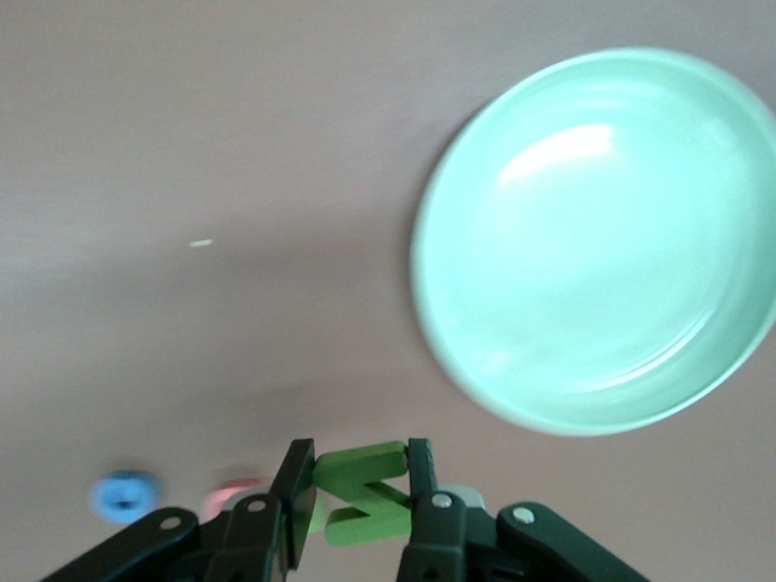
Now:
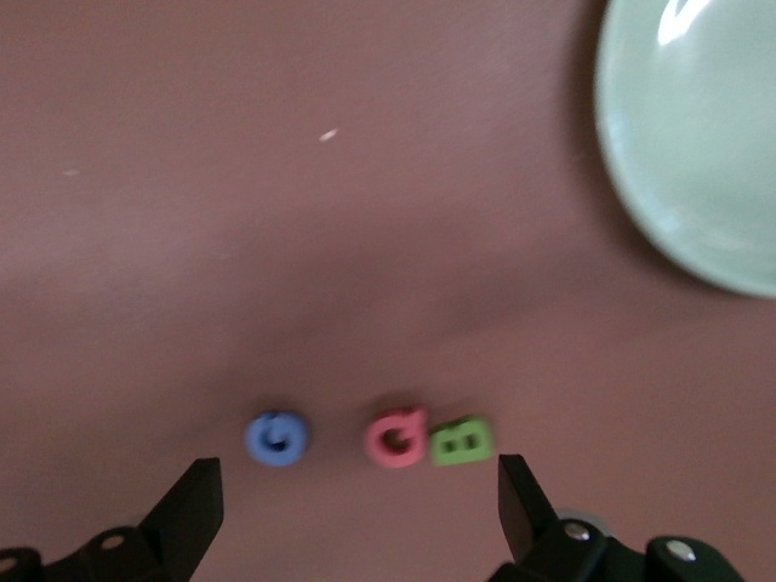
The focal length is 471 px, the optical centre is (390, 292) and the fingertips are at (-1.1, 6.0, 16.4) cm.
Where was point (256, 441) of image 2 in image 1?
[100, 500]
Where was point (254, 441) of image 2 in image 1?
[98, 500]
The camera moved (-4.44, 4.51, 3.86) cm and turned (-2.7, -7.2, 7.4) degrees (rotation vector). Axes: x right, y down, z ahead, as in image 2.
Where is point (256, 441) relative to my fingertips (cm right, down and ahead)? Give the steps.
Same point in image 1: (100, 500)
Lens distortion: small
With the camera's turn undone = (100, 500) rotated by (2.7, 7.2, -7.4) degrees = (205, 491)
Parallax in x = 205 − 256 = -51 px
Pixels from centre = 205 − 390 = -185 px
Depth = (focal length × move right − pixels from centre × move ahead) ÷ parallax = (471 × (-4.44) − (-185) × 3.86) ÷ (-51) = (-2091.24 − (-714.1)) ÷ (-51) = -1377.14 ÷ (-51) = 27.0 cm
Right of the camera = (x − centre x) × depth ÷ focal length = (256 − 390) × 27.0 ÷ 471 = -7.7 cm
Down from the camera = (y − centre y) × depth ÷ focal length = (441 − 292) × 27.0 ÷ 471 = 8.5 cm
From the fingertips = (right, down, depth) − fingertips = (-7.7, 8.5, 27.0) − (-1.1, 6.0, 16.4) = (-6.6, 2.5, 10.6) cm
Between the fingers? no
